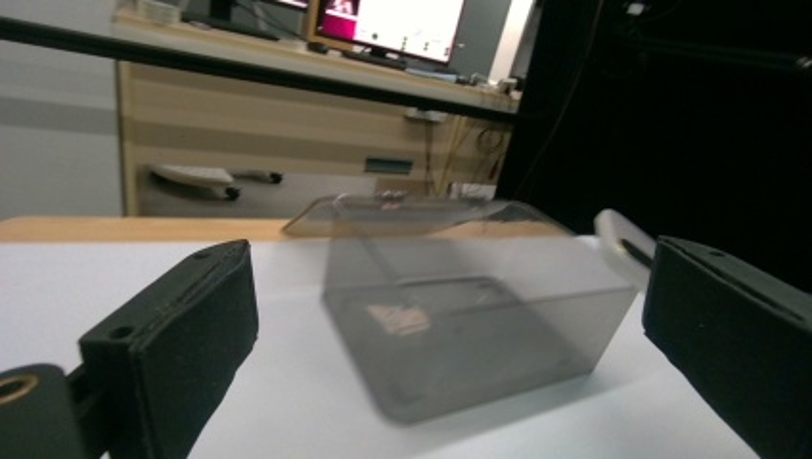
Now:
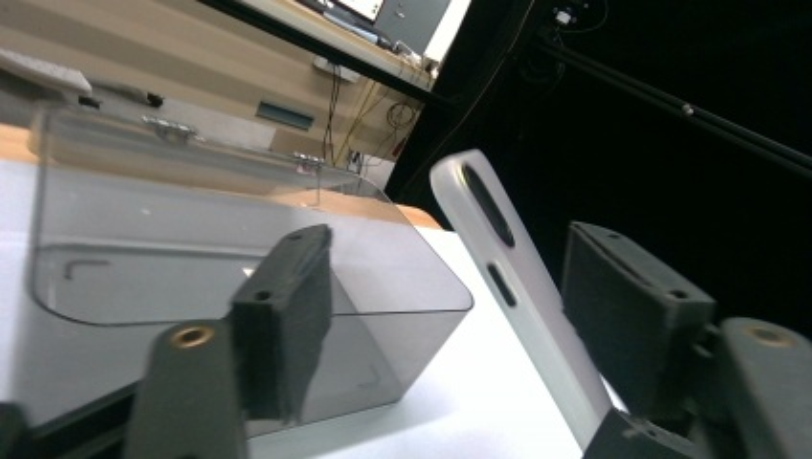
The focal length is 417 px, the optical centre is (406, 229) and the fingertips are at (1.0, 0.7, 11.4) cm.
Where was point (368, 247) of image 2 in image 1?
[529, 260]
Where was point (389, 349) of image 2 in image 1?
[569, 332]
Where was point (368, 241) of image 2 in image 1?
[528, 255]
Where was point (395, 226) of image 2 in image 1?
[552, 237]
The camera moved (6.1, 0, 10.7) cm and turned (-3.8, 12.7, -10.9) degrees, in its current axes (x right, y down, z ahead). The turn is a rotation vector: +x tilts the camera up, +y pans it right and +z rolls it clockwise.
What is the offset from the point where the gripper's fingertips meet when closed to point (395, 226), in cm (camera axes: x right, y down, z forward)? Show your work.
Same point in image 1: (552, 237)
Lens distortion: small
With the camera's turn undone = (552, 237) rotated by (3.8, -12.7, 10.9) degrees = (453, 227)
Shift in x = 453 - 395 = 58 px
Pixels from centre = 453 - 406 = 47 px
Depth = (focal length · move right - pixels from centre · move ahead) / shift = (417 · 6.1 - 47 · 10.7) / 58 = (2543.7 - 502.9) / 58 = 2040.8 / 58 = 35.2 cm
Right of the camera = (x - centre x) · depth / focal length = (395 - 406) · 35.2 / 417 = -0.9 cm
Down from the camera = (y - centre y) · depth / focal length = (226 - 229) · 35.2 / 417 = -0.3 cm
Offset = (right, down, depth) - fingertips = (-0.9, -0.3, 35.2) - (1.0, 0.7, 11.4) = (-1.9, -1.0, 23.8) cm
Between the fingers? no
